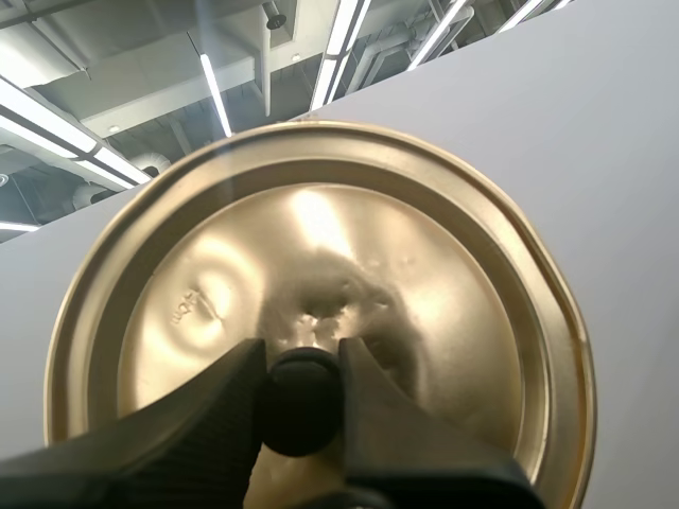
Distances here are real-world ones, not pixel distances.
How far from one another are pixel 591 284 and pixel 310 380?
0.397 meters

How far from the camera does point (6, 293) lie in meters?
0.344

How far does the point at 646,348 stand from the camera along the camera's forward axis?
0.398 m

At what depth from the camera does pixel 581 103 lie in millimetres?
441

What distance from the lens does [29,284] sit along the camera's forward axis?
1.139 ft

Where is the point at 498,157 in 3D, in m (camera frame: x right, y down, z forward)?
(0.157, -0.098, 0.427)

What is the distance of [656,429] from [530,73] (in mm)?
373

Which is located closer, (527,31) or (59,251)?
(59,251)

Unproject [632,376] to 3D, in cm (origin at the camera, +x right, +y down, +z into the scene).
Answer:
(27.5, 12.1, 39.3)

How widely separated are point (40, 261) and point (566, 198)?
510 millimetres

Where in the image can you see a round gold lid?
(425,264)

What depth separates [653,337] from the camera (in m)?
0.401

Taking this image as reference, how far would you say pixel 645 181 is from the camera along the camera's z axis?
1.459ft

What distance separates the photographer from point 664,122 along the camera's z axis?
455mm

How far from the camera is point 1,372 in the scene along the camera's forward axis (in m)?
0.335

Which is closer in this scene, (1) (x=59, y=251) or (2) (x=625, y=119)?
(1) (x=59, y=251)

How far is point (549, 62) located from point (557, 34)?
0.113ft
